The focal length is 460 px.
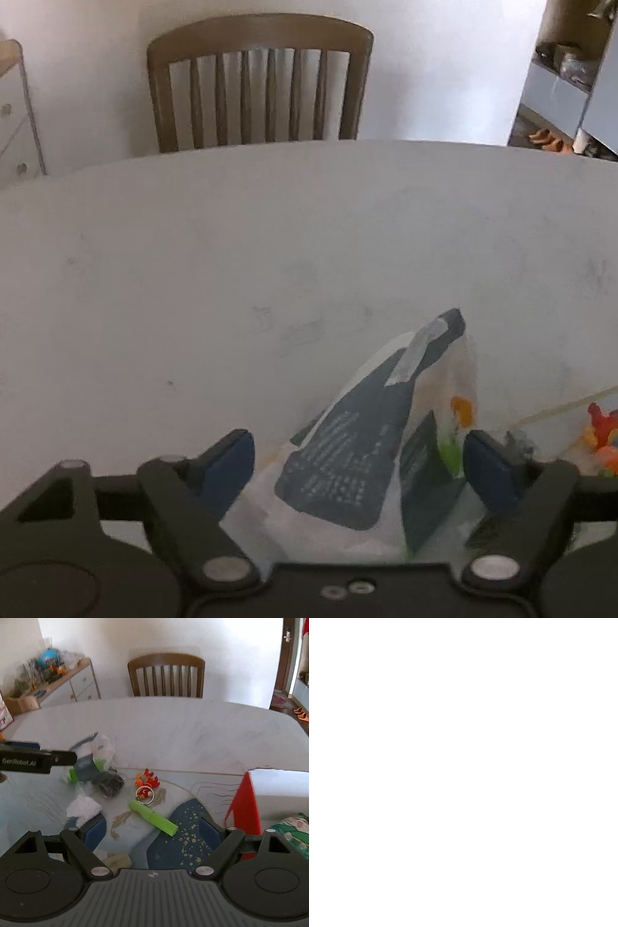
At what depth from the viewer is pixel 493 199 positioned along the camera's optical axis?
35.4cm

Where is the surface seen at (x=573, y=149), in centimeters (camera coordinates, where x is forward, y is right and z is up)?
(225.8, 153.8, 98.0)

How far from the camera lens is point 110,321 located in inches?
9.71

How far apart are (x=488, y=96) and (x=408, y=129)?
10.16 inches

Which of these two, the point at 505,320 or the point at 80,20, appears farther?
the point at 80,20

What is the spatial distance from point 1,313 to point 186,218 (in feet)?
0.482

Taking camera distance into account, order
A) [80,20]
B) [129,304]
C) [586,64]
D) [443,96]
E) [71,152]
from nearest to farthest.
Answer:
[129,304]
[80,20]
[71,152]
[443,96]
[586,64]

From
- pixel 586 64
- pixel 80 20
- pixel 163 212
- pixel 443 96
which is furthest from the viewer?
pixel 586 64

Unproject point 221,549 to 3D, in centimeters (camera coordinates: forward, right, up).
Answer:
(6.5, -1.5, -3.8)

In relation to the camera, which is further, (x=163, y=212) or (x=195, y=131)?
(x=195, y=131)

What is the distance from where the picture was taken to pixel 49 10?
0.695 meters

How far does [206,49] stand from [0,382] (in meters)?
0.781

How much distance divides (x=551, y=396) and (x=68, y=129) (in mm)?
1097

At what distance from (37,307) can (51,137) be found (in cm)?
89.6

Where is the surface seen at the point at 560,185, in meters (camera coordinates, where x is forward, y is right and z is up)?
(0.386, 0.242, 0.125)

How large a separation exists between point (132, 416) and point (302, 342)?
96mm

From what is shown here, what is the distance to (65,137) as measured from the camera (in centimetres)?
92.1

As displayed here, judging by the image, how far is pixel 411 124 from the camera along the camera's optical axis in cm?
114.0

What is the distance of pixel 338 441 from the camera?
0.435 ft

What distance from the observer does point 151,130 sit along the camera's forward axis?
0.982 meters

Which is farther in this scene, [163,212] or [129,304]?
[163,212]

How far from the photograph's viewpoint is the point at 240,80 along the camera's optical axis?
87.5 centimetres

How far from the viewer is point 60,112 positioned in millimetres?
873
